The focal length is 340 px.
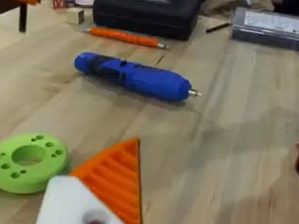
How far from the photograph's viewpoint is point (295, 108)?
1.913ft

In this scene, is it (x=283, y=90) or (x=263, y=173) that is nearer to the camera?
(x=263, y=173)

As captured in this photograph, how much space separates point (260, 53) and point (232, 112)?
0.278 metres

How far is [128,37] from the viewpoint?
759mm

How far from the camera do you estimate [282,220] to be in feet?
1.218

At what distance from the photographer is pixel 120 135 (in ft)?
1.548

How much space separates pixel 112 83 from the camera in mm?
596

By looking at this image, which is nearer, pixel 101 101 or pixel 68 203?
pixel 68 203

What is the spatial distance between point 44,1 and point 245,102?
2.158 feet

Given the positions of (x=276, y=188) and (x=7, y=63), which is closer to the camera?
(x=276, y=188)

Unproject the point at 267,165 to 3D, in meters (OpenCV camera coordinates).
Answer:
(0.152, 0.070, 0.447)

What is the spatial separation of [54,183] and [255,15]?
2.889 feet

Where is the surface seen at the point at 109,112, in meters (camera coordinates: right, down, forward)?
(-0.061, 0.000, 0.521)

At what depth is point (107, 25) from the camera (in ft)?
2.741

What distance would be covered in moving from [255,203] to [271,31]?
1.773 feet

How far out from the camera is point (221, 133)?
0.500 m

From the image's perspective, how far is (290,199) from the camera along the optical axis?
399 mm

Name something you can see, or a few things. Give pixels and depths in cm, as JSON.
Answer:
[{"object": "blue screwdriver", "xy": [134, 76], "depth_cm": 55.9}]
